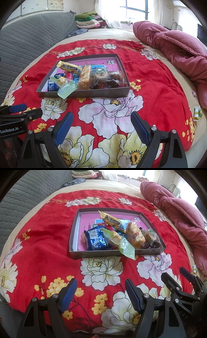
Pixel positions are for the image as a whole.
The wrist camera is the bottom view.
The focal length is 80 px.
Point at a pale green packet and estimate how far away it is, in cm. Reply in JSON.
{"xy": [121, 244], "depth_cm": 18.1}
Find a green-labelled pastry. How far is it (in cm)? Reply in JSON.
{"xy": [152, 236], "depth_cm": 19.0}
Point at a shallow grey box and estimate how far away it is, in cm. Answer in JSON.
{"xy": [75, 232], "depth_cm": 23.3}
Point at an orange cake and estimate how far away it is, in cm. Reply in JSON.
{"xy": [136, 237], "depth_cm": 19.2}
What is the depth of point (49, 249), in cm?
19.4
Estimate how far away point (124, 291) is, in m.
0.16
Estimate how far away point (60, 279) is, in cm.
15.7
